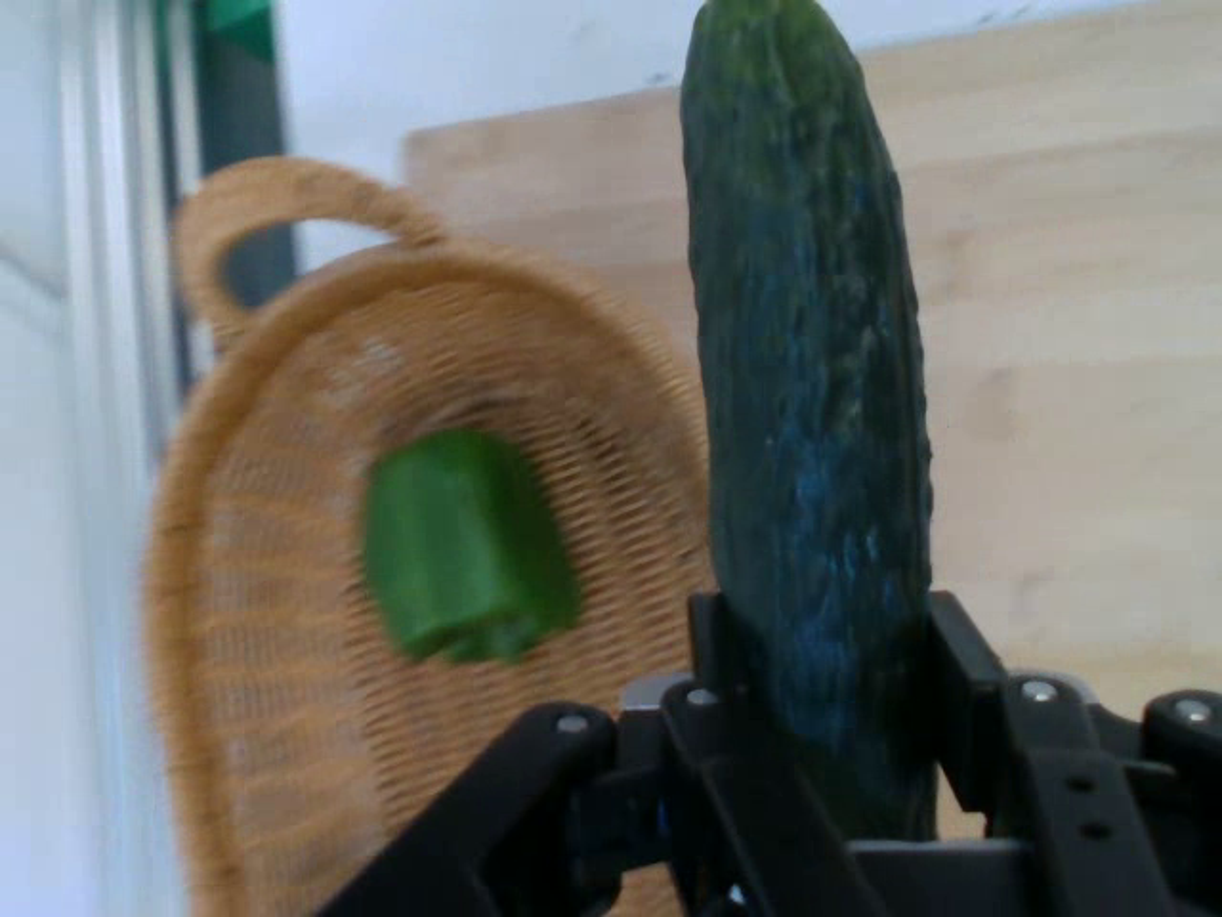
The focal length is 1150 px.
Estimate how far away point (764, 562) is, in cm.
15.8
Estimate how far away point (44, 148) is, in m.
0.627
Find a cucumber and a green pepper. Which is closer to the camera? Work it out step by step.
Cucumber: pixel (812, 384), depth ≈ 15.2 cm
Green pepper: pixel (464, 543), depth ≈ 39.5 cm
Comparison: 15.2 < 39.5
Answer: cucumber
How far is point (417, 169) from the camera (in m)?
0.502
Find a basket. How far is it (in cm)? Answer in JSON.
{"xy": [251, 629], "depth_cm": 48.8}
